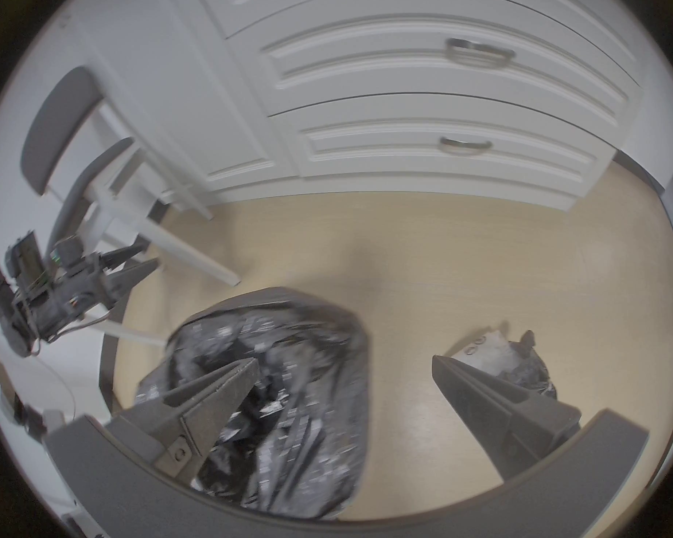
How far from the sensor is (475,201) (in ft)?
1.342

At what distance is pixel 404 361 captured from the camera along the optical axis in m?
0.330

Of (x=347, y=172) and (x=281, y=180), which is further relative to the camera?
(x=281, y=180)

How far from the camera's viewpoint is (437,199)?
1.447 feet

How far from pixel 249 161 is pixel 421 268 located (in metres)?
0.519

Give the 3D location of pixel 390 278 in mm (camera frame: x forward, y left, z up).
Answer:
(400, -116, -21)

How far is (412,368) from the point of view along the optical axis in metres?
0.320

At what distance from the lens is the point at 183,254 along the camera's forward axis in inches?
13.46

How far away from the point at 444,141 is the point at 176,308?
901 mm

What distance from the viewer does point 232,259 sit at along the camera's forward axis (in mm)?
547

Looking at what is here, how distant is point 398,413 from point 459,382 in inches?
12.73

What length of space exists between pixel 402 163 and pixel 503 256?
12.54 inches

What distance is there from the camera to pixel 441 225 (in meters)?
0.414

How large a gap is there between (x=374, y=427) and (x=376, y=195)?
1.791 feet

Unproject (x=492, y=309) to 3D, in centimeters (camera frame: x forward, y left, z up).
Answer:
(31.3, -31.9, -8.5)

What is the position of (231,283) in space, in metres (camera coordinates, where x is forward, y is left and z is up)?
(0.488, 0.294, -0.042)

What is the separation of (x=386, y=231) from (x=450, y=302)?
220mm

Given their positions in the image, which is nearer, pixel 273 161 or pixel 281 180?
pixel 273 161

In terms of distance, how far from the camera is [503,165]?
295 millimetres

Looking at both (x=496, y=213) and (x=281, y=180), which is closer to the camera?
(x=496, y=213)

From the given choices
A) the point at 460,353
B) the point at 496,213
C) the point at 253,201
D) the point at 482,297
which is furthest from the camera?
the point at 253,201

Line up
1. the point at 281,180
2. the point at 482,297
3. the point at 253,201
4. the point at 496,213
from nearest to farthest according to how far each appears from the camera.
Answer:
1. the point at 482,297
2. the point at 496,213
3. the point at 281,180
4. the point at 253,201

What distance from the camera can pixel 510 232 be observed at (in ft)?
1.166
